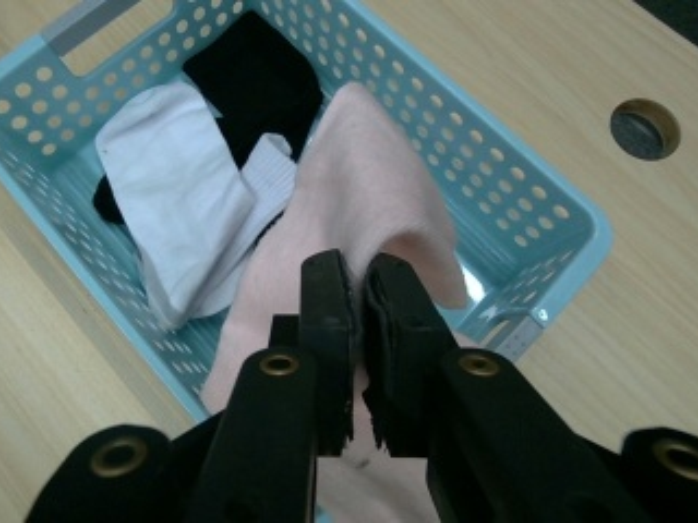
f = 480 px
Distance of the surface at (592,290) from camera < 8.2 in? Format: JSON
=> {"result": false}
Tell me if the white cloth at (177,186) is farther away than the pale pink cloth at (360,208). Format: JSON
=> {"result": true}
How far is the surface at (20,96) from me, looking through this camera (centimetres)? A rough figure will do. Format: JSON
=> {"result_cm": 26}
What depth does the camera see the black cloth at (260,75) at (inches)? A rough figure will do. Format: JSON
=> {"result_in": 13}
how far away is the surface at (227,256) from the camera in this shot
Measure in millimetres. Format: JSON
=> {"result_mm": 283}
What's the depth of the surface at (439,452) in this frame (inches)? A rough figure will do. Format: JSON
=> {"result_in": 3}
